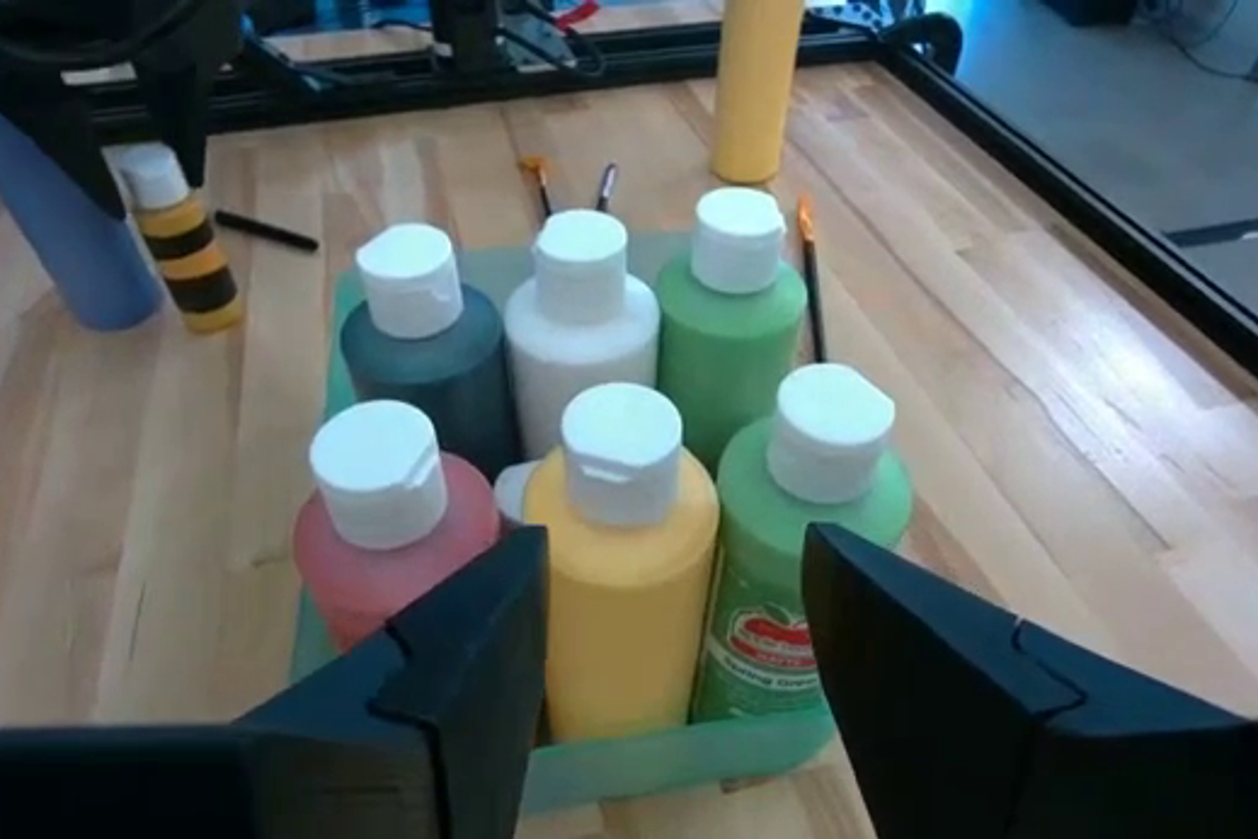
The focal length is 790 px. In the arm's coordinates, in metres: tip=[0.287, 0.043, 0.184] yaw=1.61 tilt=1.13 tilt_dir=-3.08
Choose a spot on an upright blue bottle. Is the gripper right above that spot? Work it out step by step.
Upright blue bottle: pixel (56, 224)
Spot straight below the gripper: below the image
Error right in the image: about -0.304 m
Error up in the image: about 0.290 m
Image right, in the arm's axes = (cos(yaw), sin(yaw)) = (cos(1.61), sin(1.61)) = (-0.039, 0.999)
Image up, in the arm's axes = (-sin(yaw), cos(yaw)) = (-0.999, -0.039)
Move = error right * image right + error up * image up = -0.304 * (-0.039, 0.999) + 0.290 * (-0.999, -0.039) = (-0.278, -0.315) m
Goal = tip + move = (0.287, 0.043) + (-0.278, -0.315) = (0.009, -0.272) m
Length of the move = sqrt((-0.278)^2 + (-0.315)^2) = 0.420 m
Lined up (within 0.02 m)? 0.420 >= 0.02, so no
